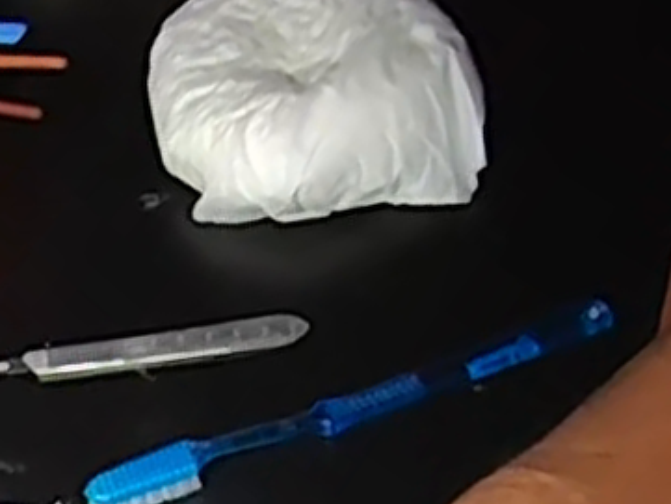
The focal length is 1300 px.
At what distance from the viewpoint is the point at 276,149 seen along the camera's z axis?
18.60 inches

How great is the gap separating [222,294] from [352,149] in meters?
0.087

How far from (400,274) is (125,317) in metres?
0.123

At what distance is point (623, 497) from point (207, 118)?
0.222 meters

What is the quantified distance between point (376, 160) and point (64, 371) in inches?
5.44

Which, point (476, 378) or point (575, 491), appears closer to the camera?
point (575, 491)

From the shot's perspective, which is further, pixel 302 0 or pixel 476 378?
pixel 302 0

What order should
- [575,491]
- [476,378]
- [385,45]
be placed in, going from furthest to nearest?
[385,45]
[476,378]
[575,491]

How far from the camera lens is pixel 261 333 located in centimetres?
46.5

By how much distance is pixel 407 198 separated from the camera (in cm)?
49.5

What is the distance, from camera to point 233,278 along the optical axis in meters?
0.524

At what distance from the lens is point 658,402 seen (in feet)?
1.175

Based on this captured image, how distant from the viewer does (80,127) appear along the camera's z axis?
0.504 metres

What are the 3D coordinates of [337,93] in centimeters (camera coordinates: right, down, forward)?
(0.1, -5.9, 48.0)

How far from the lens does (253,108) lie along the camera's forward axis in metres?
0.480

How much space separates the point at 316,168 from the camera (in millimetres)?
474

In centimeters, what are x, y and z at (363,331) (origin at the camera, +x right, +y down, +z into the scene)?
(1.2, 3.4, 55.0)

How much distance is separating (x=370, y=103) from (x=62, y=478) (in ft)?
0.577

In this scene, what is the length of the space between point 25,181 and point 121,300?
61mm

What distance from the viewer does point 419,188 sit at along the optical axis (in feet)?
1.623

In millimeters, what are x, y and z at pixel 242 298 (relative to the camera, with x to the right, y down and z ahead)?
(-38, 19, 525)

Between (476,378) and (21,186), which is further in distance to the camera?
(21,186)

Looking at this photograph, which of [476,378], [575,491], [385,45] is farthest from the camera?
[385,45]
